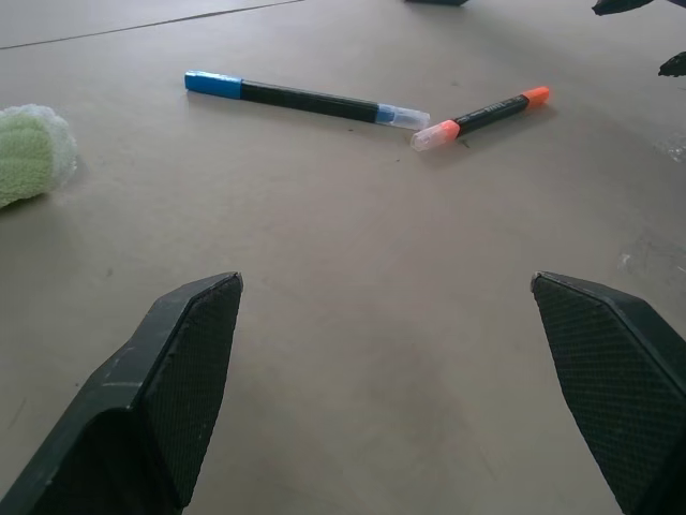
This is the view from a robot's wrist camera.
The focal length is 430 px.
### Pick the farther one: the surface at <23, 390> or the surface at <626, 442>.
the surface at <23, 390>

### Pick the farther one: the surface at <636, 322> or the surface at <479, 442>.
the surface at <479, 442>

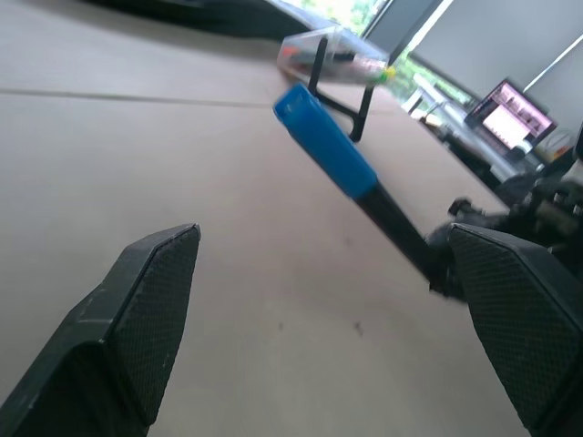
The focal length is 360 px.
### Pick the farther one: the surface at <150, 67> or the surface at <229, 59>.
the surface at <229, 59>

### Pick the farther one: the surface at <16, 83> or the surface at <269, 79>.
the surface at <269, 79>

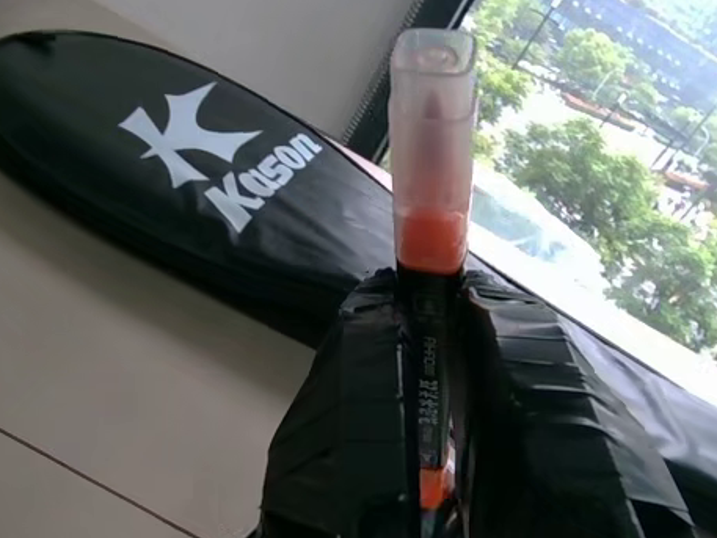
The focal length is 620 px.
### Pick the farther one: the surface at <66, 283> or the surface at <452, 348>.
the surface at <66, 283>

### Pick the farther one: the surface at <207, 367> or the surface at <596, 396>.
the surface at <207, 367>

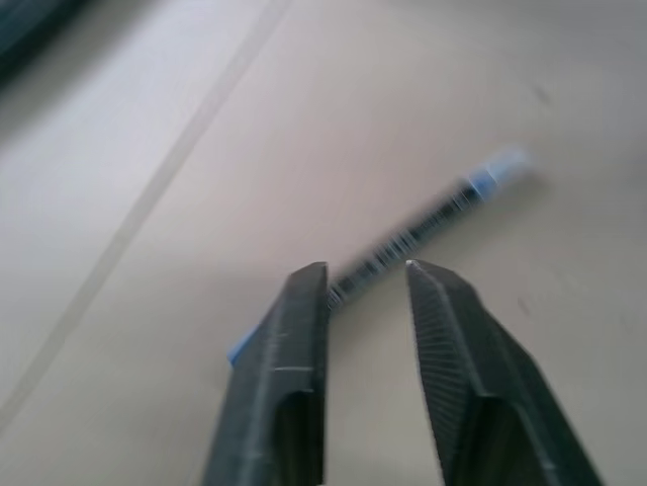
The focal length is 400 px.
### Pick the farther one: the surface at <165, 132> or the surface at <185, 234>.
the surface at <165, 132>

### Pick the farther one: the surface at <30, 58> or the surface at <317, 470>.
the surface at <30, 58>

